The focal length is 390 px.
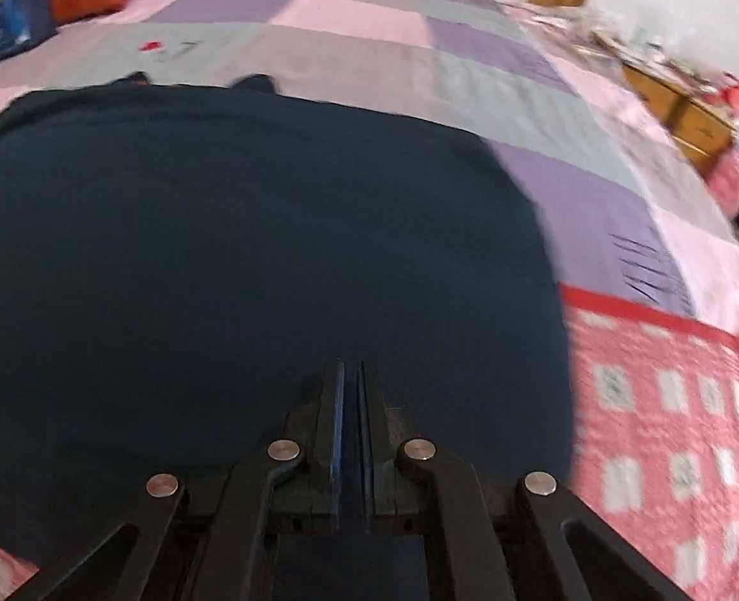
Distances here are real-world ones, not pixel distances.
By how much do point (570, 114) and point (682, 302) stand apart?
0.390 metres

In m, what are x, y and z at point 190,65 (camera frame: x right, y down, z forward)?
(-0.264, -0.343, 0.456)

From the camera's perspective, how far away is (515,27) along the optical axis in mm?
888

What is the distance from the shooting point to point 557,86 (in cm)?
63.7

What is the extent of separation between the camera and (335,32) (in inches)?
23.33

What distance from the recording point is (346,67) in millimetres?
497

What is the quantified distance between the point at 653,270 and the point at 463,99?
0.344 m

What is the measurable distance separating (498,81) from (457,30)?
0.289m

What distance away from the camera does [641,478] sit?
219mm

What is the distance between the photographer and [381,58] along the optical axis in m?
0.538

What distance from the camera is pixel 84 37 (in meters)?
0.508

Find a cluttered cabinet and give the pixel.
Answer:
[695, 115]

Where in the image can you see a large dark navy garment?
(210, 249)

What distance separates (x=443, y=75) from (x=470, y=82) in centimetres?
4.5

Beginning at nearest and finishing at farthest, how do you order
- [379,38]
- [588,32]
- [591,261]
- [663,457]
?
[663,457], [591,261], [379,38], [588,32]

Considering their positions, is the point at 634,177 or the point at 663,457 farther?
the point at 634,177

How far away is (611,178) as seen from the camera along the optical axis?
45.4 centimetres

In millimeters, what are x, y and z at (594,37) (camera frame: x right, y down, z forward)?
(890, -986, 1065)

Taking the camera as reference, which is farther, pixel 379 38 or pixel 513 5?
pixel 513 5
